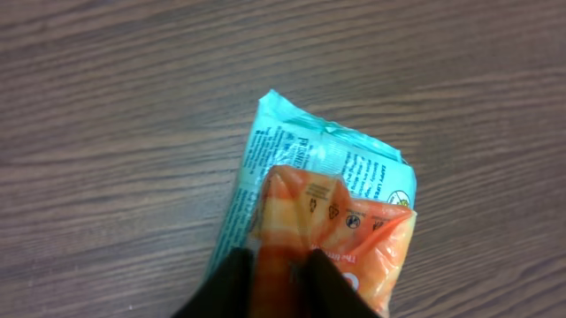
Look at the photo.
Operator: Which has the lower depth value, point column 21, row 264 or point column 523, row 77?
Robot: Point column 21, row 264
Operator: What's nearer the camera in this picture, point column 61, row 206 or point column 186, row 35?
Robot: Point column 61, row 206
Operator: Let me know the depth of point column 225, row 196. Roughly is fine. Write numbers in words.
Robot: Two hundred eleven millimetres
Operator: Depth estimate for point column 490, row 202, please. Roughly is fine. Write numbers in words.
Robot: Two hundred thirty-six millimetres
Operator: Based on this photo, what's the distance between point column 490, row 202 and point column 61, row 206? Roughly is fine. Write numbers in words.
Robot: Three hundred twenty-eight millimetres
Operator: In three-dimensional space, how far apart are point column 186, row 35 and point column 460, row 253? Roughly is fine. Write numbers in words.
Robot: Two hundred seventy-nine millimetres
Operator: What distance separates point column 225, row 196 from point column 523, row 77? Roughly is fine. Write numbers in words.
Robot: Two hundred ninety millimetres
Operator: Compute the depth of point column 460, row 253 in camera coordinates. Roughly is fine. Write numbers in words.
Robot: Two hundred twenty-five millimetres
